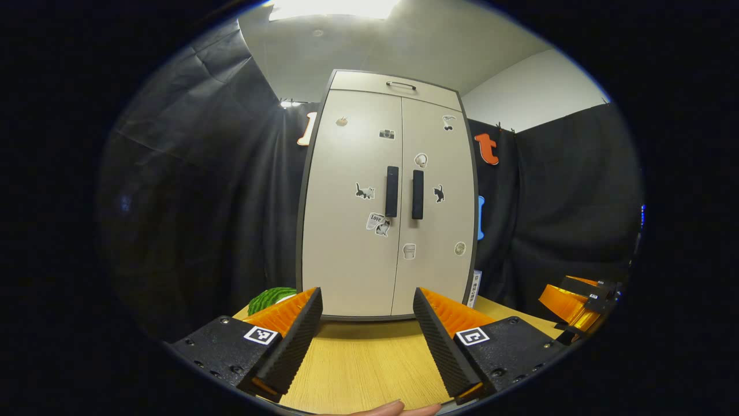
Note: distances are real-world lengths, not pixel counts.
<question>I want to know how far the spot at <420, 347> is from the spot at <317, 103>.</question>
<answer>Best guess: 61.5 inches.</answer>
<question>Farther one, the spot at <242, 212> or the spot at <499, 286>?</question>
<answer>That's the spot at <499, 286>.</answer>
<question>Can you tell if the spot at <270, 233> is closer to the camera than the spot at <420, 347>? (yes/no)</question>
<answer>no</answer>
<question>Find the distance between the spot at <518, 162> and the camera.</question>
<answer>I'd say 41.6 inches.</answer>
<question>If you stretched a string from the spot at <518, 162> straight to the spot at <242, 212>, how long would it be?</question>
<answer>About 72.2 inches.</answer>
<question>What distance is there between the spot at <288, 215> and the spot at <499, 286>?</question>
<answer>About 62.2 inches.</answer>
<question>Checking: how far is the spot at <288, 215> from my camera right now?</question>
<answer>About 39.3 inches from the camera.</answer>
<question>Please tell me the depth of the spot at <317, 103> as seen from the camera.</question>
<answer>Depth: 42.0 inches.</answer>
